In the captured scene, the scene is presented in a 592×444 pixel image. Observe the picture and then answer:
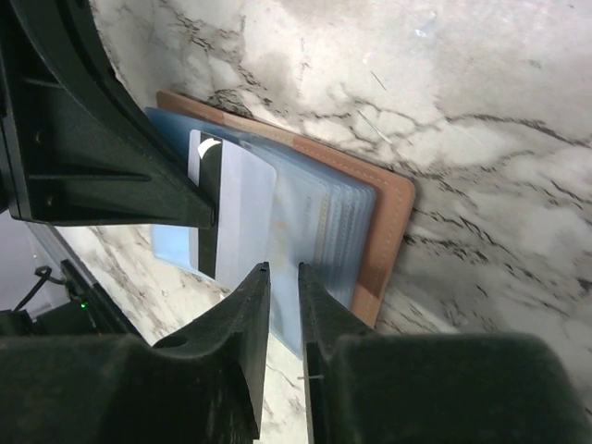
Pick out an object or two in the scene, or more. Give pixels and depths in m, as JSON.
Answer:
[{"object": "credit cards", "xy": [242, 207], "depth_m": 0.172}, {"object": "sleeves", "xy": [319, 217], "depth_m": 0.137}]

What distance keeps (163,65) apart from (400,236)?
16.6 cm

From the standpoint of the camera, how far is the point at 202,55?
0.594 feet

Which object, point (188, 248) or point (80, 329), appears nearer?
point (188, 248)

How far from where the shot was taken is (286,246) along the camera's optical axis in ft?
0.51

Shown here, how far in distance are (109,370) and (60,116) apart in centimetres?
15.7

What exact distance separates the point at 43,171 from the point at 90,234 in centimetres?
29.3

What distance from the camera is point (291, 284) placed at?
0.527 feet

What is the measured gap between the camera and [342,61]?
13.1 centimetres

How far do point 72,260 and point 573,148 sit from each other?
58.0 centimetres

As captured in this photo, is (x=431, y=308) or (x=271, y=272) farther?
(x=271, y=272)

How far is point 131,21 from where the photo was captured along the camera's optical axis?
213 millimetres

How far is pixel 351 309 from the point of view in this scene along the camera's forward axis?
0.512 ft

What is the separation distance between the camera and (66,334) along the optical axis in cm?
46.0

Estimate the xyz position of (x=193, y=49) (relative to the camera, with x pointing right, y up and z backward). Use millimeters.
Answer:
(-54, 89, -184)

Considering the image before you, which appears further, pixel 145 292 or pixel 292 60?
pixel 145 292

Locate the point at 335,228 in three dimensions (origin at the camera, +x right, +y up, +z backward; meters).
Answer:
(0.014, -0.002, -0.136)

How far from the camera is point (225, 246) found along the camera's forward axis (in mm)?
192
